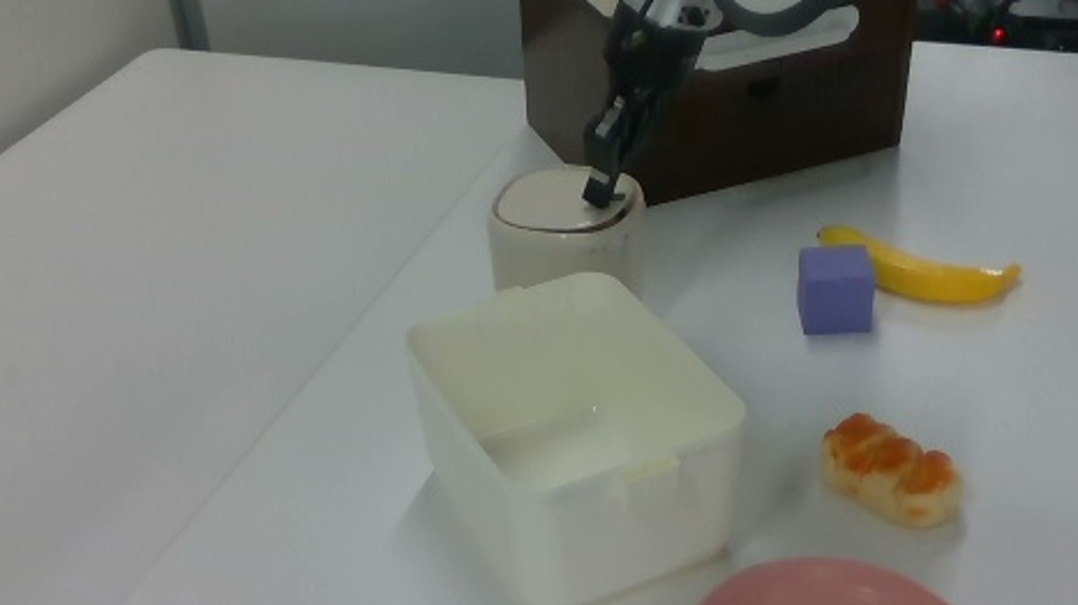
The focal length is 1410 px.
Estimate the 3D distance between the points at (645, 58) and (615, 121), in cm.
5.4
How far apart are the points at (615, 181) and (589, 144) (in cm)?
6.7
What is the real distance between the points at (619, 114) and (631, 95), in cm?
1.7
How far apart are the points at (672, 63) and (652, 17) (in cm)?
4.4
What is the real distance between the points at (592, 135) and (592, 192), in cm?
8.8
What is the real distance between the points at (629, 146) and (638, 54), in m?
0.088
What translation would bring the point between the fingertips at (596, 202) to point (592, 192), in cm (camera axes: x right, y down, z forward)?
-0.5, -0.5, -1.7
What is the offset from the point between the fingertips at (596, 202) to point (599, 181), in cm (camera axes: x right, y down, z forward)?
0.0, -1.4, -2.7
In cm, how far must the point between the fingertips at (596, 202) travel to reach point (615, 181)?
3.1
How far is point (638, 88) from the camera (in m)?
1.099
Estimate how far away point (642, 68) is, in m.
1.089
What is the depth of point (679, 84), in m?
1.105
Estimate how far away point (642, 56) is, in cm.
108.4
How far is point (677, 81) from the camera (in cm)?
110.1
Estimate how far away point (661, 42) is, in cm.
107.4
